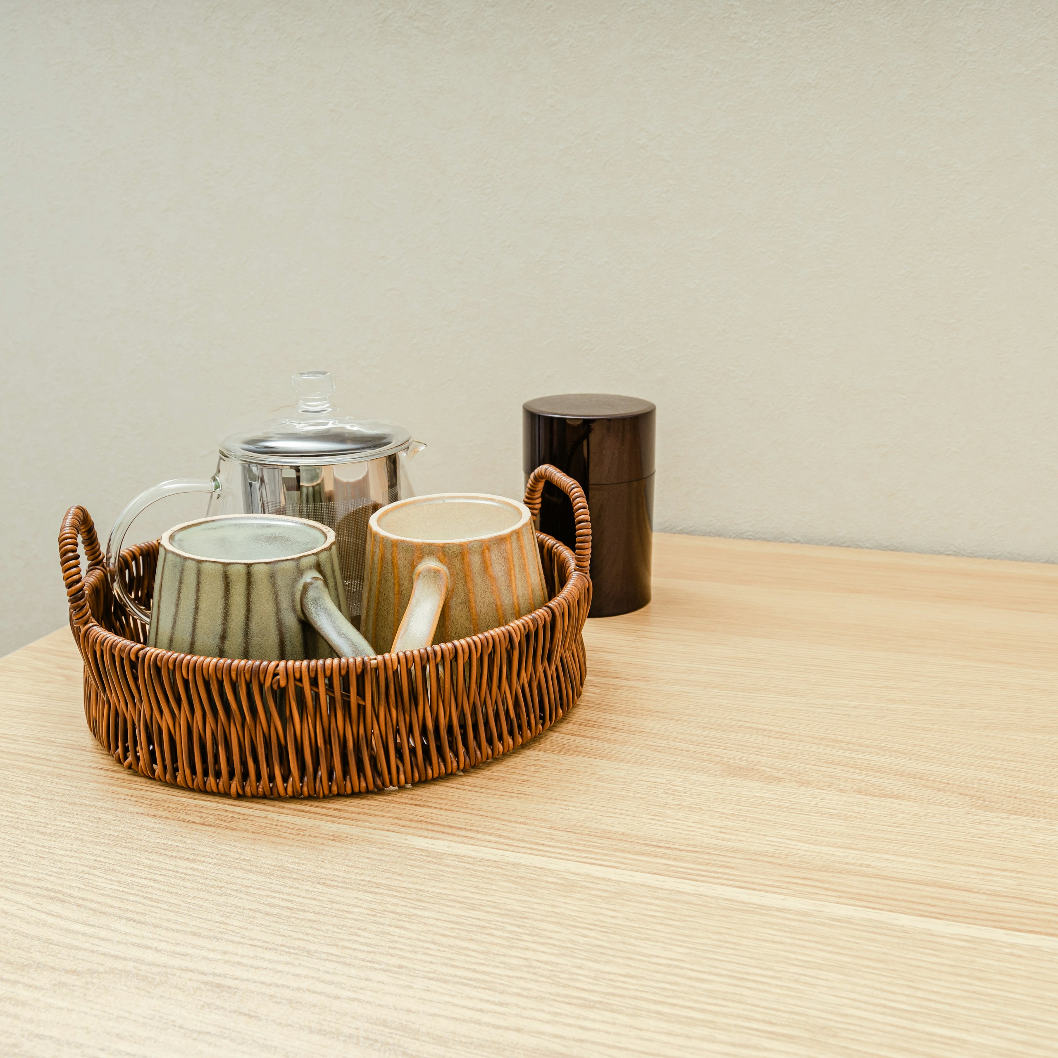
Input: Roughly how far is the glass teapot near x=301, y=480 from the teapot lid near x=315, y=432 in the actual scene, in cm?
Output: 2.8
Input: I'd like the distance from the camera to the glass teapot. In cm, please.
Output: 71.5
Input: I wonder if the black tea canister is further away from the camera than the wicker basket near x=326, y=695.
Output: Yep.
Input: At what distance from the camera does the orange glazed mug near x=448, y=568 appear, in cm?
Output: 65.0
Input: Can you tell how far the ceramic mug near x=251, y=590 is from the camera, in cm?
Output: 62.0
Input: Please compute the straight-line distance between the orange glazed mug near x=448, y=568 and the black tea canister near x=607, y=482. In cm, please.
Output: 18.0
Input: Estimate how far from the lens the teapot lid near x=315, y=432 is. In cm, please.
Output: 72.2
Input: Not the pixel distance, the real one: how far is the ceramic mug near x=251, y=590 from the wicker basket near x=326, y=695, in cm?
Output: 6.4
